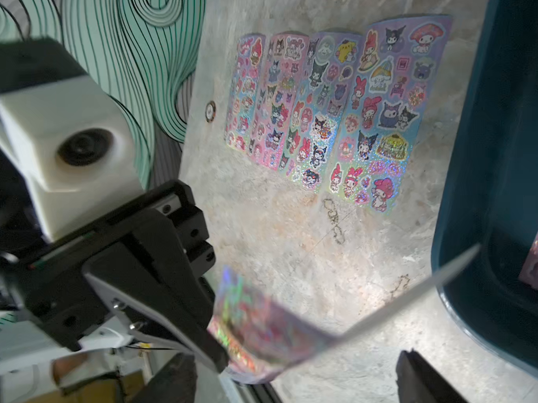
Would a move to the left bring the gripper in line with the sticker sheet at pixel 400,44? No
How far should the end effector advance along its axis to be level with the sticker sheet at pixel 400,44? Measure in metres. 0.224 meters
Up or down, going by the wrist camera, to point the end effector at the sticker sheet at pixel 400,44? Up
